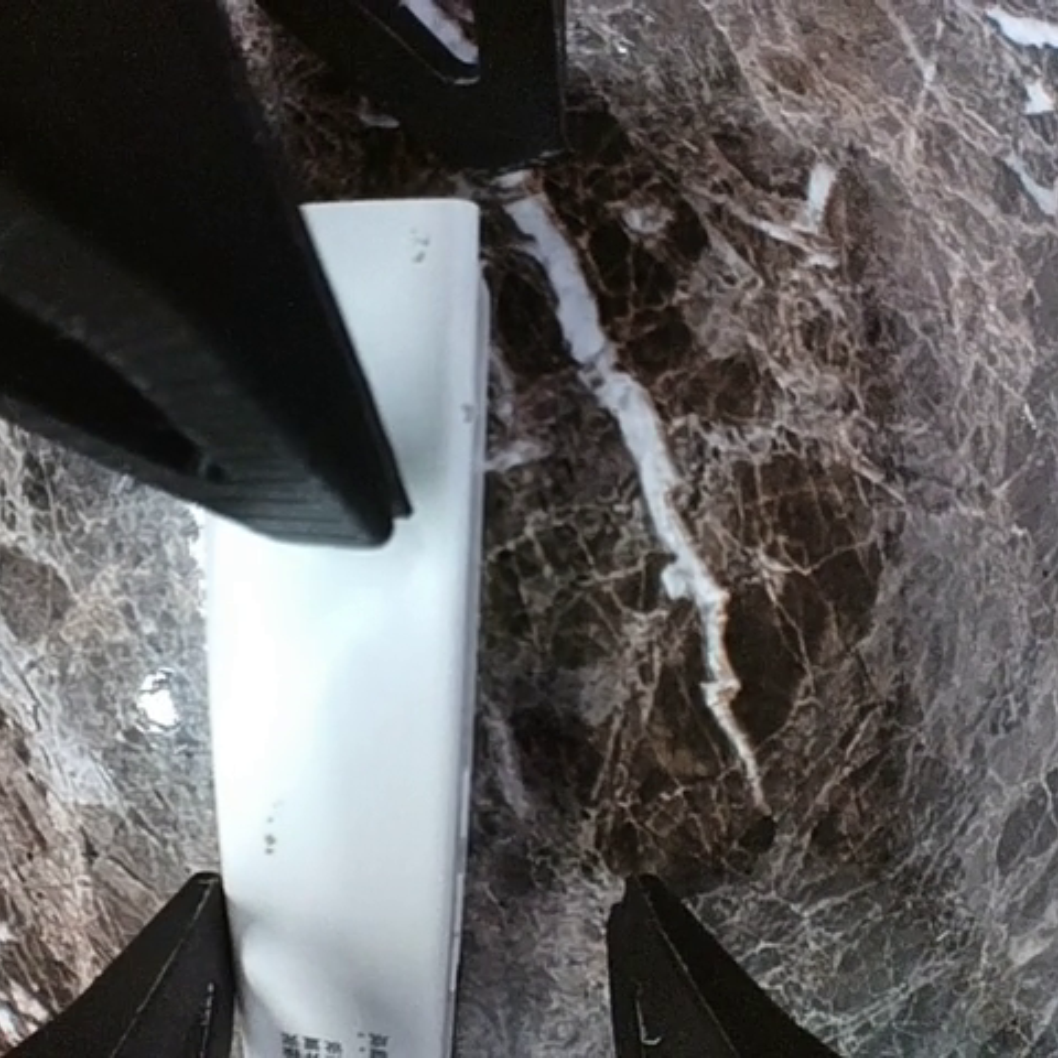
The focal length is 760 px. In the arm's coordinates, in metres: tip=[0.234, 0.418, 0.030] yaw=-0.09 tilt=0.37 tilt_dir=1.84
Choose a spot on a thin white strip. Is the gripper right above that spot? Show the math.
Thin white strip: at (688, 578)
Where the gripper would land: (427, 914)
Offset right in the image ≈ 0.034 m
Offset up in the image ≈ 0.045 m
Image right, in the arm's axes = (cos(yaw), sin(yaw)) = (cos(-0.09), sin(-0.09)) = (0.996, -0.090)
Image up, in the arm's axes = (-sin(yaw), cos(yaw)) = (0.090, 0.996)
Move = offset right × image right + offset up × image up = 0.034 × (0.996, -0.090) + 0.045 × (0.090, 0.996) = (0.038, 0.042) m
New position = tip + move = (0.234, 0.418) + (0.038, 0.042) = (0.272, 0.460) m
Length of the move = √(0.038² + 0.042²) = 0.057 m
Lined up (within 0.02 m)? 0.057 ≥ 0.02, so no
